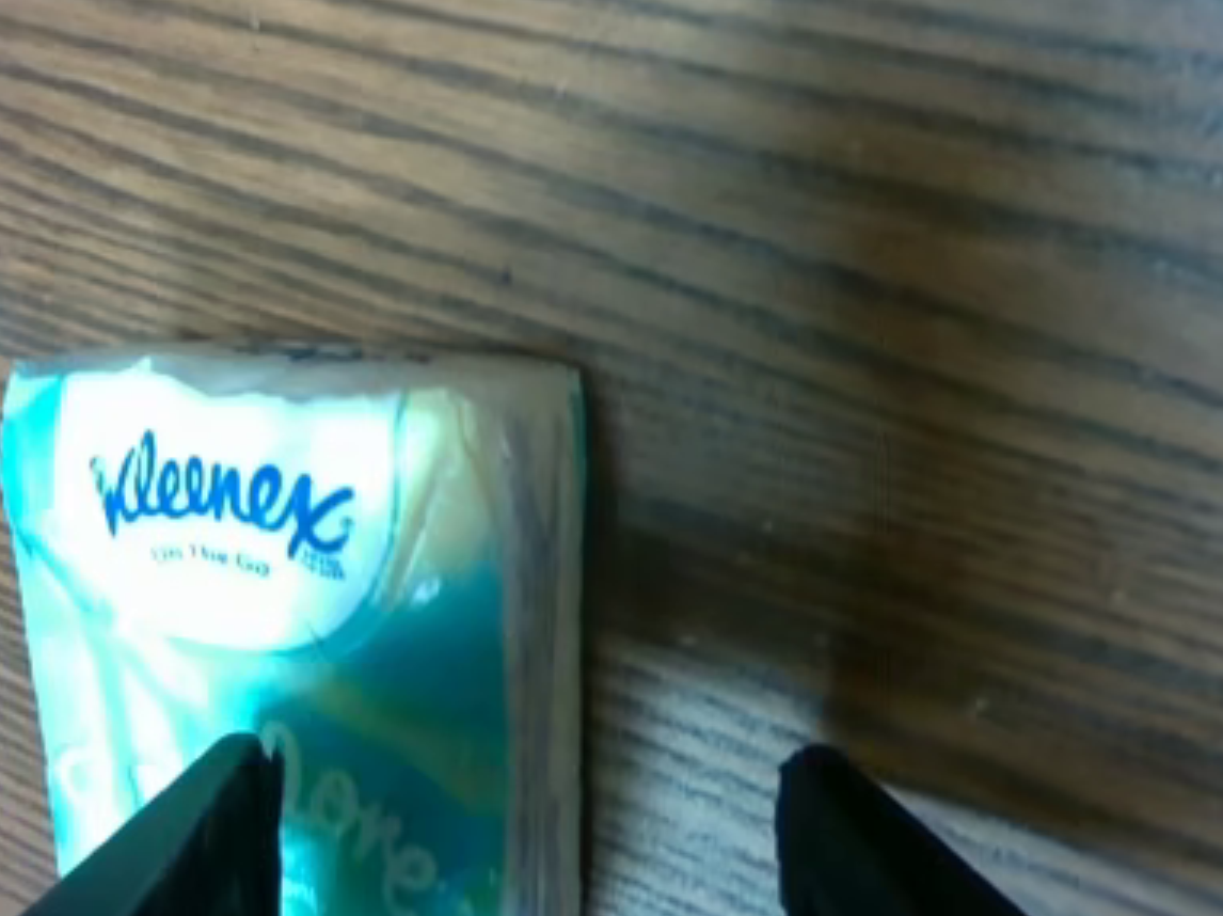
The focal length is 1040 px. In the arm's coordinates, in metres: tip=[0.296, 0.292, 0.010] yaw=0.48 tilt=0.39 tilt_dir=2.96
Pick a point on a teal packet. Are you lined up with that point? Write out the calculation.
Teal packet: pixel (292, 514)
Spot straight below the gripper: (581, 753)
Gap right in the image ≈ -0.024 m
Gap up in the image ≈ 0.025 m
Image right, in the arm's axes = (cos(yaw), sin(yaw)) = (cos(0.48), sin(0.48)) = (0.887, 0.462)
Image up, in the arm's axes = (-sin(yaw), cos(yaw)) = (-0.462, 0.887)
Move = gap right × image right + gap up × image up = -0.024 × (0.887, 0.462) + 0.025 × (-0.462, 0.887) = (-0.033, 0.011) m
Target = tip + move = (0.296, 0.292) + (-0.033, 0.011) = (0.263, 0.303) m
Length of the move = √((-0.033)² + 0.011²) = 0.035 m
Lined up (within 0.02 m)? 0.035 ≥ 0.02, so no
